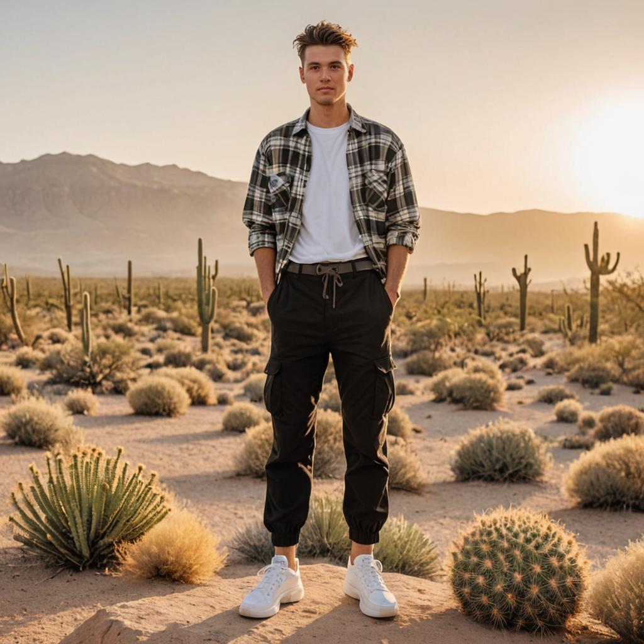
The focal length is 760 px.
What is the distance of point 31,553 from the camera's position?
18.0 feet

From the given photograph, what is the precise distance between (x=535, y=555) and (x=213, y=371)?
16.5m

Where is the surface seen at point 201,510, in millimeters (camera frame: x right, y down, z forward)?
(-1297, 2029, 8195)

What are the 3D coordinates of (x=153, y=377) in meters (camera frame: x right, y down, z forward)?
(-3.40, 1.11, 15.38)

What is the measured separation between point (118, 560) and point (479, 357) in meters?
21.4

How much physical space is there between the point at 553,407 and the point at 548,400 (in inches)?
20.2

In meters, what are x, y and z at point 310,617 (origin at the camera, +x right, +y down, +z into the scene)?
(-0.05, 1.43, 3.68)

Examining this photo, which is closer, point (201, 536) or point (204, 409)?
point (201, 536)

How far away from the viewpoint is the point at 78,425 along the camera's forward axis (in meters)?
12.8

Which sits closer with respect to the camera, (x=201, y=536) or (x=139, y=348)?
(x=201, y=536)

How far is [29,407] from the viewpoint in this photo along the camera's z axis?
1066cm

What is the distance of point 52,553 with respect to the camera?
5273 millimetres

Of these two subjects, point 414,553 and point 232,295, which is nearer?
point 414,553

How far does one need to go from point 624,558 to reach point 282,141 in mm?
2784

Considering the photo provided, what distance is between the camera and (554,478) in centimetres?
1010

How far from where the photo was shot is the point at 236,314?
40.6m

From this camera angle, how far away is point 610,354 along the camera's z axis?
20.0m

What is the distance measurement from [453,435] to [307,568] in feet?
29.7

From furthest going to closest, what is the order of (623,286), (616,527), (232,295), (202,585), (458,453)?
(232,295)
(623,286)
(458,453)
(616,527)
(202,585)

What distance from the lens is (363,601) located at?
3764 millimetres

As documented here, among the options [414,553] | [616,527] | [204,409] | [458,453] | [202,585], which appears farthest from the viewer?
[204,409]

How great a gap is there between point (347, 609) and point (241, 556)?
242 cm

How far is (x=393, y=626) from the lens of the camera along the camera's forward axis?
3.62 metres
